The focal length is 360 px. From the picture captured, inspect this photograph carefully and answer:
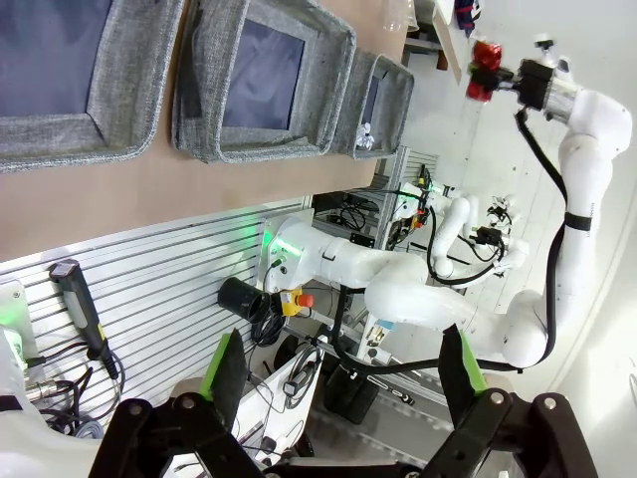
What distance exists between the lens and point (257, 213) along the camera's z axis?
2.815 feet

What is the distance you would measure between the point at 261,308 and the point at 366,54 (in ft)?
2.075

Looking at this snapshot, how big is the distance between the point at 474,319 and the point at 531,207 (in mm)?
2858

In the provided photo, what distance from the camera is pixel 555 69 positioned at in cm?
49.4

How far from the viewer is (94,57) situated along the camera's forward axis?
0.264 metres

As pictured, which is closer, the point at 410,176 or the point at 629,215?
the point at 410,176

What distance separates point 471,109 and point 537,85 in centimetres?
298.5

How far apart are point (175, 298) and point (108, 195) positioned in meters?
0.391

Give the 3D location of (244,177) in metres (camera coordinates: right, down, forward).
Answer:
(-0.124, -0.104, 0.549)

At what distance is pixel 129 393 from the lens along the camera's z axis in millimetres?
642

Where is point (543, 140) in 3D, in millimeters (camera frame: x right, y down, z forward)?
(2089, -977, 2881)

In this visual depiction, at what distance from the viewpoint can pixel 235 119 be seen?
1.560 ft

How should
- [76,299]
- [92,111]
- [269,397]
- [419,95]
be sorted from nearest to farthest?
[92,111]
[76,299]
[269,397]
[419,95]

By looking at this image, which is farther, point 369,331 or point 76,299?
point 369,331

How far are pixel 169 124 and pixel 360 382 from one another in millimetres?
2668

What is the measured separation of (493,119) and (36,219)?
3.545 metres

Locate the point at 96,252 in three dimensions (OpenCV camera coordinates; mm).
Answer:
(-364, 13, 497)

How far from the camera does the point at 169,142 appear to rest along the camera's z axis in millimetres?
399

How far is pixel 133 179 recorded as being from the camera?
1.221 ft

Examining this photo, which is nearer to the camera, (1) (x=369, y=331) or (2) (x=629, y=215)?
(1) (x=369, y=331)

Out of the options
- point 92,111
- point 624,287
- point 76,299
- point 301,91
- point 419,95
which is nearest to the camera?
point 92,111

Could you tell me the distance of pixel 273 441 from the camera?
1159 millimetres

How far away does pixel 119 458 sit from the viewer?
0.069m
